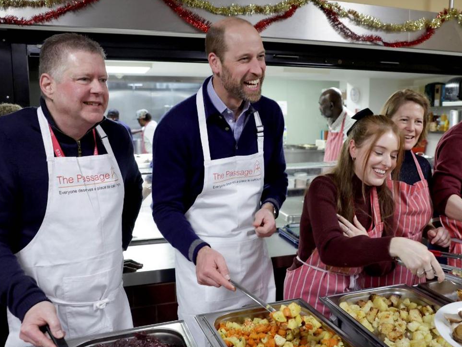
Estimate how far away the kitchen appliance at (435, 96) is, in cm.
548.0
